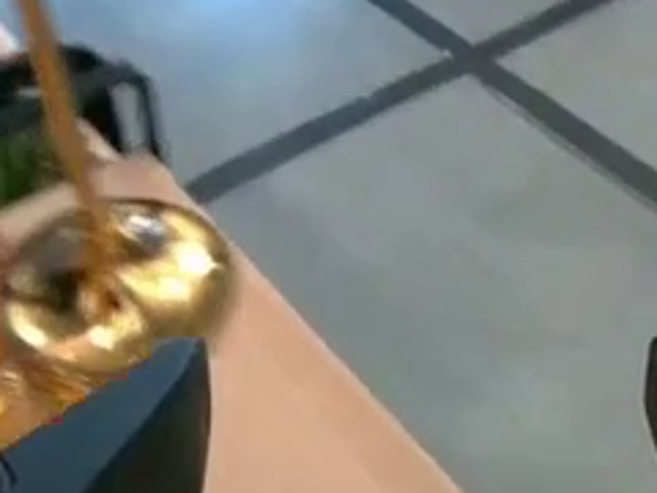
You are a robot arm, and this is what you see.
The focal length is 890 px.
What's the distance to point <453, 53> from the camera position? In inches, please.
That's 78.2 inches.
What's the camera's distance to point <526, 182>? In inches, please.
Roughly 67.0 inches.
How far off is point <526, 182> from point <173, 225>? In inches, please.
approx 59.4 inches
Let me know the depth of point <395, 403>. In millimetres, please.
Somewhere near 1376 millimetres.
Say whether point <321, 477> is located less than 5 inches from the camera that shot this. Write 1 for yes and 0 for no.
0
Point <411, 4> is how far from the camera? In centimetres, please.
Close to 211.5 centimetres.
